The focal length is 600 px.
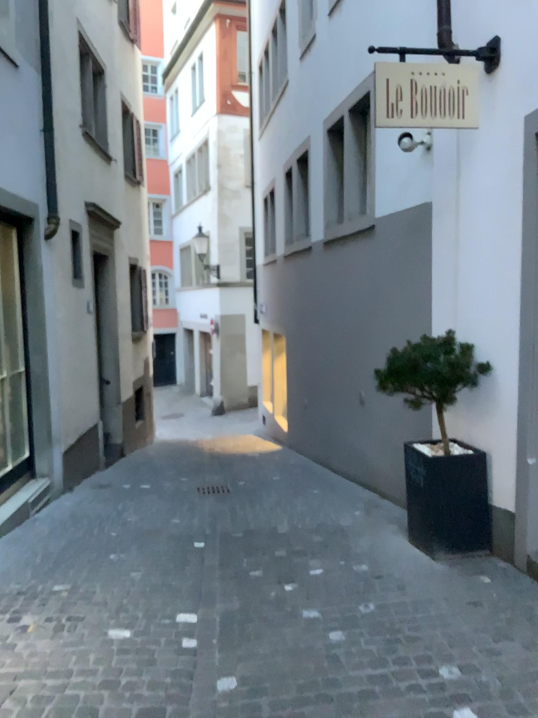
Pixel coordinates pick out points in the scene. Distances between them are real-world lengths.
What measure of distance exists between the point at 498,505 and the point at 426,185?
2.30 m

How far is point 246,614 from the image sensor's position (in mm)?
3279

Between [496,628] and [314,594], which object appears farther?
[314,594]

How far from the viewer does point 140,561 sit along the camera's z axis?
13.8 ft

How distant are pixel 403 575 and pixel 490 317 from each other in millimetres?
1772

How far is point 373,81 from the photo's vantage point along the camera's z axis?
3840 millimetres

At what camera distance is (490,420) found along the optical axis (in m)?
4.05

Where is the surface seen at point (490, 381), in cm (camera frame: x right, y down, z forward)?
(150, 20, 404)

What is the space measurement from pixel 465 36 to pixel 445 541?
11.4ft

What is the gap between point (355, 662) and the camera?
2.69 metres

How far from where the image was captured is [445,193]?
14.8ft

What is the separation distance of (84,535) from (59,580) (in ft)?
3.32

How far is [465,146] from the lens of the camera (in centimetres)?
428

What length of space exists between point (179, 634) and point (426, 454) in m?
2.10

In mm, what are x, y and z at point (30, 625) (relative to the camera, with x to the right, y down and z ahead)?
(-1224, 1416, 3105)

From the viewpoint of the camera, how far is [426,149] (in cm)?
400

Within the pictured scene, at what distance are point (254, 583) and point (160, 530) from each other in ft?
4.79

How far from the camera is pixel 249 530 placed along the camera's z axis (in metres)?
4.97

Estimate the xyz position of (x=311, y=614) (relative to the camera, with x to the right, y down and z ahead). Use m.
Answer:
(0.23, 1.41, 3.23)
